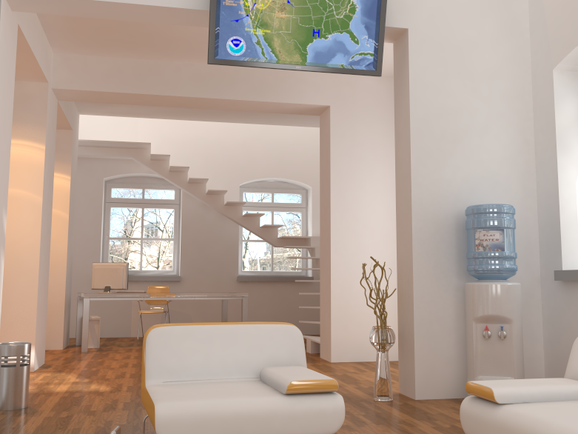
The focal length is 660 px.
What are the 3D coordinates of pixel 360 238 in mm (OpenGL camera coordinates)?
(843, -246, -7704)

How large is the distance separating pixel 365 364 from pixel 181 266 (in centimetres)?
470

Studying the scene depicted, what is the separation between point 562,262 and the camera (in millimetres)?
5136

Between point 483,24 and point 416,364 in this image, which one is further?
point 483,24

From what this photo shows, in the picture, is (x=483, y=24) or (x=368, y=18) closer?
(x=368, y=18)

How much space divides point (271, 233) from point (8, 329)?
496 cm

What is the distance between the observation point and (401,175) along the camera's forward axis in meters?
5.48

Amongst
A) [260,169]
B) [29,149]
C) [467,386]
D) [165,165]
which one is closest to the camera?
[467,386]

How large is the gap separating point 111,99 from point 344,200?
9.68 feet

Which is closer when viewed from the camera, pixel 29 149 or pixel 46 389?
pixel 46 389

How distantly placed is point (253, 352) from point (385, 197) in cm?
442

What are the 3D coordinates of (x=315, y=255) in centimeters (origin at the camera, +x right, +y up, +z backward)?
(41, -59, -1018)

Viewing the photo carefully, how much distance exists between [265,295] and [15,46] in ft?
22.7

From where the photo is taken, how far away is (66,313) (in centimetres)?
908

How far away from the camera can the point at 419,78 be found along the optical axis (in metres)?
5.37

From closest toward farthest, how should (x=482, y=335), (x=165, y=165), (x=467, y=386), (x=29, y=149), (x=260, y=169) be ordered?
(x=467, y=386) < (x=482, y=335) < (x=29, y=149) < (x=165, y=165) < (x=260, y=169)

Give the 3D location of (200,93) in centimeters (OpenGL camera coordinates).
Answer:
(-101, 141, -748)

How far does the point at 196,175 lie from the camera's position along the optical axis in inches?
447

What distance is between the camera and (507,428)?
282 cm

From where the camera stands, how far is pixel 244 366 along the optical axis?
3688 mm

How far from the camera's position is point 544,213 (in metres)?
5.38

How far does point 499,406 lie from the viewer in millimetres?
2964

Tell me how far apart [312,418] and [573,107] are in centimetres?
358
